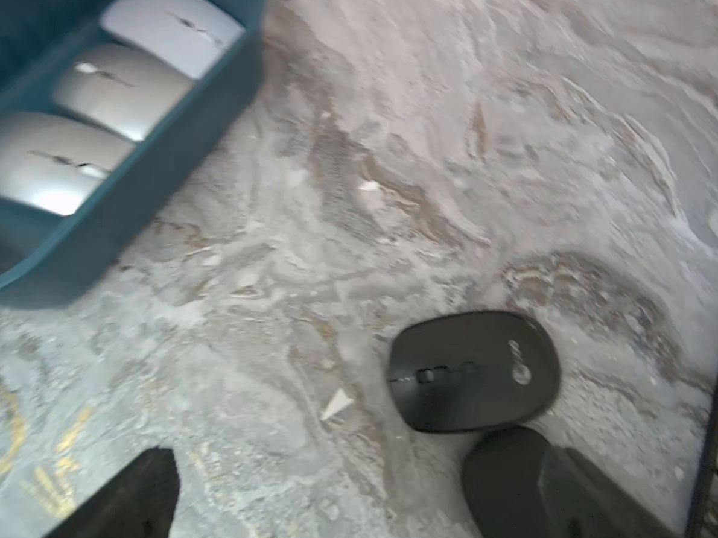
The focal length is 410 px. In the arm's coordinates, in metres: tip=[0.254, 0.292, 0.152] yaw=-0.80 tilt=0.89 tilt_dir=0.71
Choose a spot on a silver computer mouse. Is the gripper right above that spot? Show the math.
Silver computer mouse: pixel (118, 88)
Spot straight below the gripper: (346, 448)
Gap right in the picture ~ -0.152 m
Gap up in the picture ~ 0.194 m
Picture right, in the arm's axes = (cos(yaw), sin(yaw)) = (cos(-0.80), sin(-0.80)) = (0.697, -0.717)
Picture up, in the arm's axes = (-sin(yaw), cos(yaw)) = (0.717, 0.697)
Move = gap right * picture right + gap up * picture up = -0.152 * (0.697, -0.717) + 0.194 * (0.717, 0.697) = (0.033, 0.244) m
New position = tip + move = (0.254, 0.292) + (0.033, 0.244) = (0.287, 0.536) m
Distance to move = sqrt(0.033**2 + 0.244**2) = 0.246 m
Lined up (within 0.02 m)? 0.246 >= 0.02, so no
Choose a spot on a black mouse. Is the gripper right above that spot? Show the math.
Black mouse: pixel (472, 370)
Spot straight below the gripper: (346, 448)
Gap right in the picture ~ 0.065 m
Gap up in the picture ~ 0.036 m
Picture right, in the arm's axes = (cos(yaw), sin(yaw)) = (cos(-0.80), sin(-0.80)) = (0.697, -0.717)
Picture up, in the arm's axes = (-sin(yaw), cos(yaw)) = (0.717, 0.697)
Move = gap right * picture right + gap up * picture up = 0.065 * (0.697, -0.717) + 0.036 * (0.717, 0.697) = (0.071, -0.022) m
New position = tip + move = (0.254, 0.292) + (0.071, -0.022) = (0.325, 0.270) m
Distance to move = sqrt(0.071**2 + (-0.022)**2) = 0.074 m
Lined up (within 0.02 m)? 0.074 >= 0.02, so no
